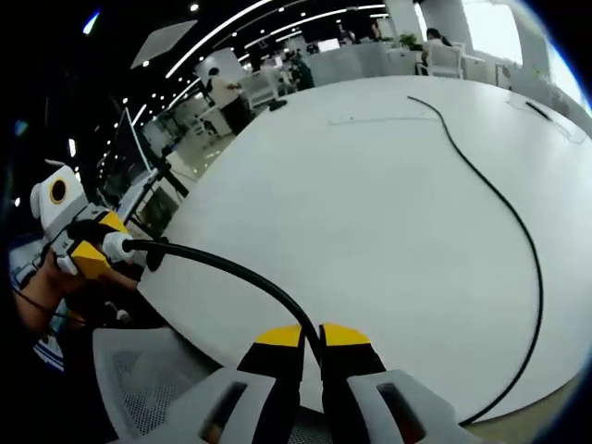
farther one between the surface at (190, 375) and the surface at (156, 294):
surface at (156, 294)
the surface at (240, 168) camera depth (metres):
0.517
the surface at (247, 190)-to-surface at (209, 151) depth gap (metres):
3.126
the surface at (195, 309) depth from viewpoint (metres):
0.274
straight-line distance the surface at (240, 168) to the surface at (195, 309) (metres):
0.392
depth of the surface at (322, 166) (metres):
0.373
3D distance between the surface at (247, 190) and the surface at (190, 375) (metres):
0.383
